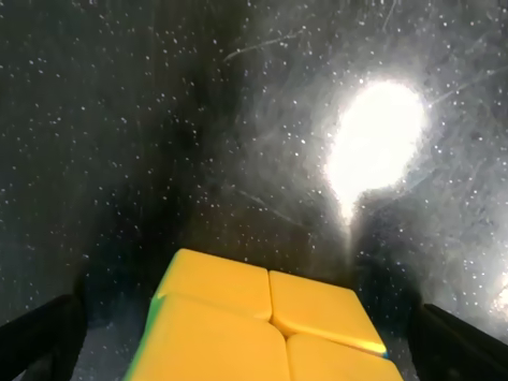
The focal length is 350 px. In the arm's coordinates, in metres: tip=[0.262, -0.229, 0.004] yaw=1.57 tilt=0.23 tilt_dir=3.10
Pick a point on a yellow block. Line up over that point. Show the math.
Yellow block: pixel (324, 363)
Spot straight below the gripper: (251, 302)
Error right in the image ≈ 0.014 m
Error up in the image ≈ 0.007 m, after correcting for the viewing angle (in raw pixels, the point is below the landing spot)
Image right, in the arm's axes = (cos(yaw), sin(yaw)) = (cos(1.57), sin(1.57)) = (0.001, 1.000)
Image up, in the arm's axes = (-sin(yaw), cos(yaw)) = (-1.000, 0.001)
Move = error right · image right + error up · image up = 0.014 · (0.001, 1.000) + 0.007 · (-1.000, 0.001) = (-0.007, 0.014) m
Target = tip + move = (0.262, -0.229) + (-0.007, 0.014) = (0.255, -0.215) m
Distance to move = √((-0.007)² + 0.014²) = 0.016 m
Lined up before moving (within 0.02 m)? 0.016 < 0.02, so yes
